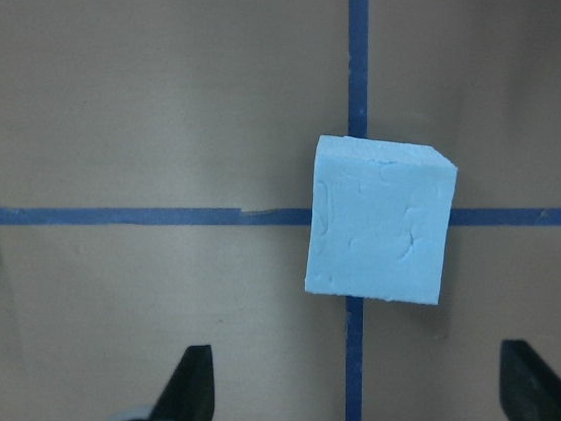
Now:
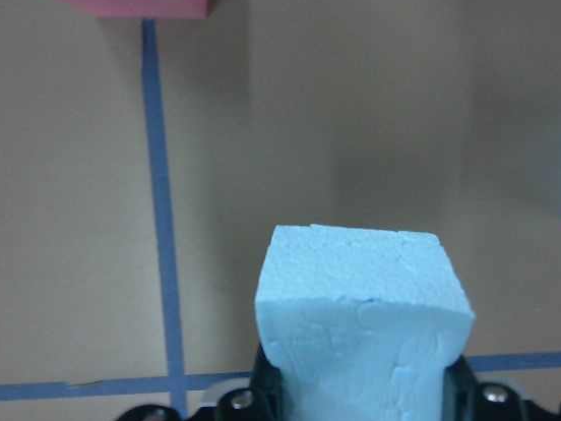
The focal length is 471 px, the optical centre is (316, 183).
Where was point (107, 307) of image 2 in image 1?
[285, 130]
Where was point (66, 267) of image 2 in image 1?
[246, 83]
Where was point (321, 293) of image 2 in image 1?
moved
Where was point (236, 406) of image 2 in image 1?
on the gripper
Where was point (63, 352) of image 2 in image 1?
[234, 177]
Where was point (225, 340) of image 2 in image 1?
hidden
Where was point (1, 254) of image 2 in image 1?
[176, 64]
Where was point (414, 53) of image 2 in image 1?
out of view
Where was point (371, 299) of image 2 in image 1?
moved
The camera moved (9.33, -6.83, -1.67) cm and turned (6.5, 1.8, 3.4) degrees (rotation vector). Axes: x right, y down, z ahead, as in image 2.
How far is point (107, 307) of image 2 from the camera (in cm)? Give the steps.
Same point in image 1: (285, 130)
Lens distortion: small
Corrected for the turn = (285, 130) rotated by (-6.5, -1.8, -3.4) degrees = (269, 186)
Disparity in x = 269 - 107 = 162 px
Pixels from centre = 269 - 316 = -47 px
Depth = (focal length * move right - pixels from centre * move ahead) / disparity = (471 * 9.33 - (-47) * (-1.67)) / 162 = (4394.43 - 78.49) / 162 = 4315.94 / 162 = 26.6 cm
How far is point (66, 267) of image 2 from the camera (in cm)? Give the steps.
Same point in image 1: (246, 83)
Lens distortion: small
Corrected for the turn = (246, 83) rotated by (-6.5, -1.8, -3.4) degrees = (228, 142)
Disparity in x = 228 - 66 = 162 px
Pixels from centre = 228 - 316 = -88 px
Depth = (focal length * move right - pixels from centre * move ahead) / disparity = (471 * 9.33 - (-88) * (-1.67)) / 162 = (4394.43 - 146.96) / 162 = 4247.47 / 162 = 26.2 cm
